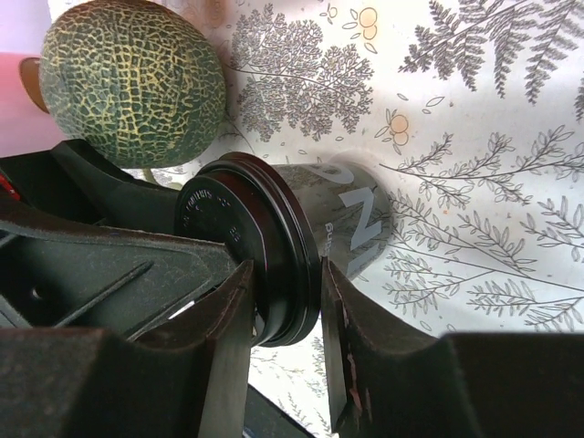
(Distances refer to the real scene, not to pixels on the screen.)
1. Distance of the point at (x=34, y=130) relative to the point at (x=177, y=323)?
0.355m
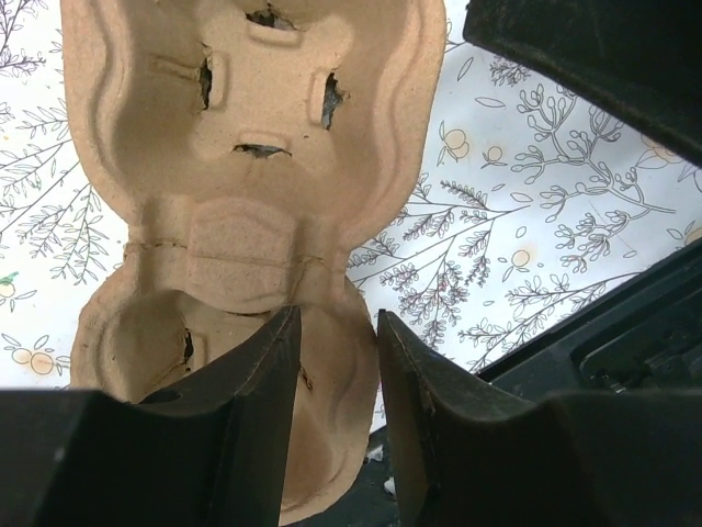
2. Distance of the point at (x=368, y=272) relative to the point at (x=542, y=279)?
0.091m
